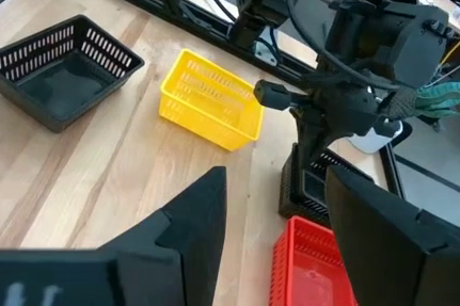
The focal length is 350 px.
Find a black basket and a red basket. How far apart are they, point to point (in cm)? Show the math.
Black basket: pixel (62, 68), depth ~ 46.5 cm
Red basket: pixel (311, 287), depth ~ 44.1 cm
Gap in the image plane ~ 43.6 cm
Depth gap = 46.5 - 44.1 = 2.4 cm
Total distance = sqrt(gap in the image plane**2 + depth gap**2) = sqrt(43.6**2 + 2.4**2) = 43.7 cm
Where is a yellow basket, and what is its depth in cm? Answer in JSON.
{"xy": [209, 102], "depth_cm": 56.6}
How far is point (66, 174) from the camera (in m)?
0.383
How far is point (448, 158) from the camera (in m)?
2.799
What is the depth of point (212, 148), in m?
0.509
